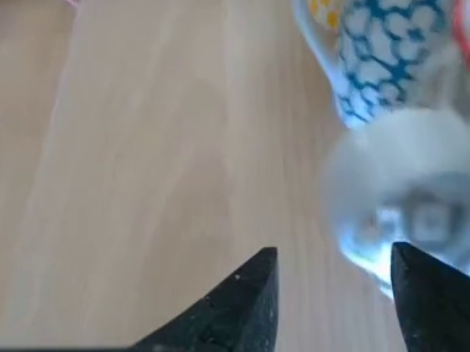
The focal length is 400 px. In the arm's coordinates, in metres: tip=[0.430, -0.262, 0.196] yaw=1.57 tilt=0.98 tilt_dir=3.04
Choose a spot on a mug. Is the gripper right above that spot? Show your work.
Mug: pixel (394, 11)
Spot straight below the gripper: (301, 324)
Gap right in the image ≈ 0.019 m
Gap up in the image ≈ 0.082 m
Image right, in the arm's axes = (cos(yaw), sin(yaw)) = (cos(1.57), sin(1.57)) = (0.001, 1.000)
Image up, in the arm's axes = (-sin(yaw), cos(yaw)) = (-1.000, 0.001)
Move = gap right × image right + gap up × image up = 0.019 × (0.001, 1.000) + 0.082 × (-1.000, 0.001) = (-0.082, 0.019) m
New position = tip + move = (0.430, -0.262) + (-0.082, 0.019) = (0.348, -0.243) m
Length of the move = √((-0.082)² + 0.019²) = 0.084 m
Lined up (within 0.02 m)? 0.084 ≥ 0.02, so no
